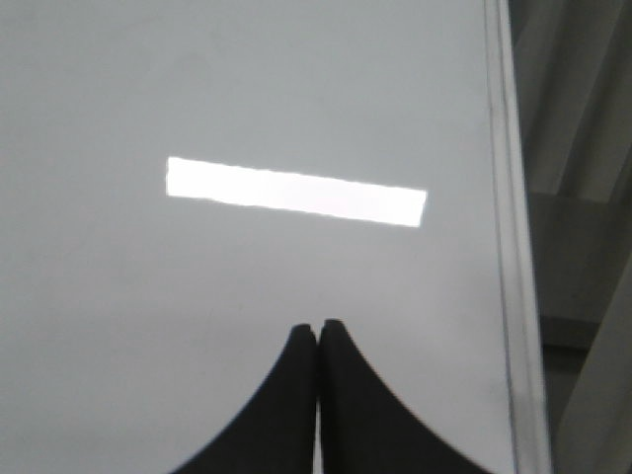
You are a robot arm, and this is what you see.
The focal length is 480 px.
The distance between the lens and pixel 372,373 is 8.9 cm.
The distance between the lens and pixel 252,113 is 31.6 cm.
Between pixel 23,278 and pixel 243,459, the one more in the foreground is pixel 243,459.
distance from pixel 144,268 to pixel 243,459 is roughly 22.4 cm
